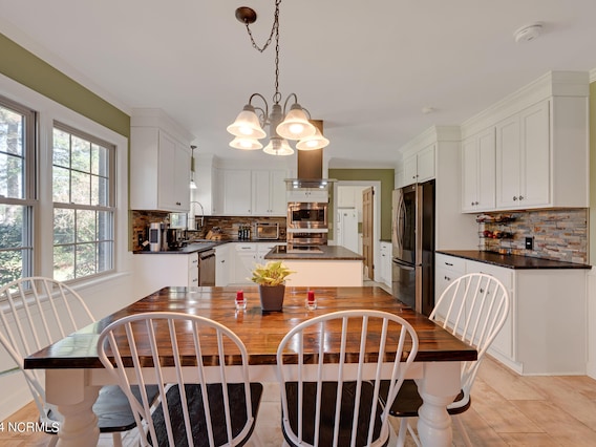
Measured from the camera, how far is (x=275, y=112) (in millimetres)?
1726

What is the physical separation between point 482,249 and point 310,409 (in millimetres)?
3286

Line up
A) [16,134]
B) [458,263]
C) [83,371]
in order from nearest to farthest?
[83,371], [16,134], [458,263]

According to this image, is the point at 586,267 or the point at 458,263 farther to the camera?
the point at 458,263

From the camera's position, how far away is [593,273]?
232 cm

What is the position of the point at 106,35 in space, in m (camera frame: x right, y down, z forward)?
(-1.23, -1.21, 2.00)

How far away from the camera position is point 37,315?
83.3 inches

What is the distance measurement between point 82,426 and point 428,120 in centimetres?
377

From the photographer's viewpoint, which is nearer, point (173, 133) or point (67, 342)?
point (67, 342)

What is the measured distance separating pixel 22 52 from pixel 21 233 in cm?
118

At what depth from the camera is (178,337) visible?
1.17m

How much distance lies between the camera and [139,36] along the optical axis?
2001 mm

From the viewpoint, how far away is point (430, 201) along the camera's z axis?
12.4 feet

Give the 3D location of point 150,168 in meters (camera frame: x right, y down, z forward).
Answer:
(-1.58, -0.59, 3.35)

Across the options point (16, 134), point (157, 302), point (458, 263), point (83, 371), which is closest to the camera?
point (83, 371)

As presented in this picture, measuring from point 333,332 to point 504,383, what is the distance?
1.91 metres

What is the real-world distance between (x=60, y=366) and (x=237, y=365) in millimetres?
548

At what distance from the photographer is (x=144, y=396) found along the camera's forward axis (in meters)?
0.93

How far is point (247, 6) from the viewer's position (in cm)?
170

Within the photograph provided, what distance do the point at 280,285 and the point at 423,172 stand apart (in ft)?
10.6

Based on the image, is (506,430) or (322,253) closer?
(506,430)

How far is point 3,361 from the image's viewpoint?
1859mm

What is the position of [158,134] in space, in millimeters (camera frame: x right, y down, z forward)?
(-1504, -960, 3381)
